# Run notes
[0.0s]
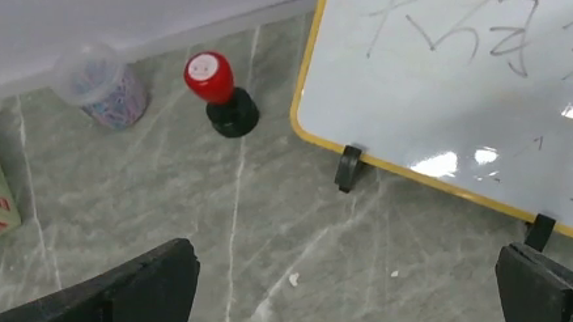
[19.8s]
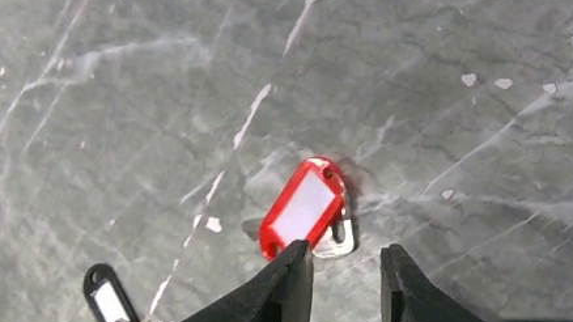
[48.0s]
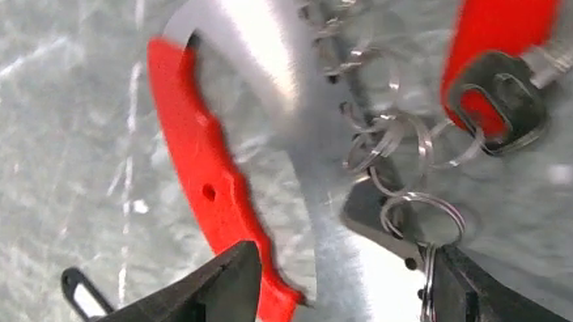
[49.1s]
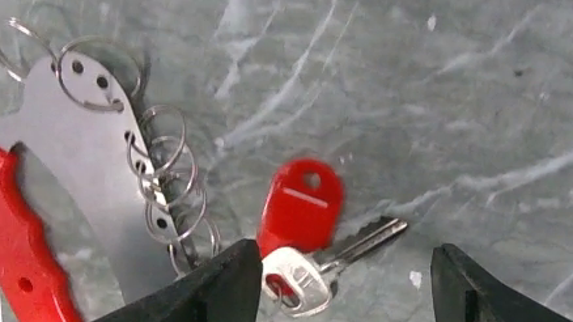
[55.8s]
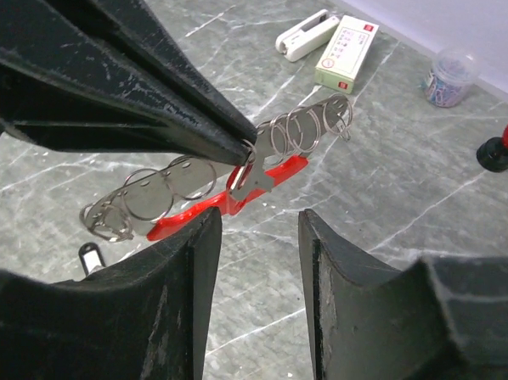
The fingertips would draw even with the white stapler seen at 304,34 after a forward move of 390mm.
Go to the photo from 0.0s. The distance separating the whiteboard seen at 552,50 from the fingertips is 257mm.
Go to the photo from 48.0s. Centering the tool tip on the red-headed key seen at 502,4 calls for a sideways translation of 35mm to the right.
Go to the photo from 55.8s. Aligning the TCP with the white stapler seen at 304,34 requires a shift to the right.
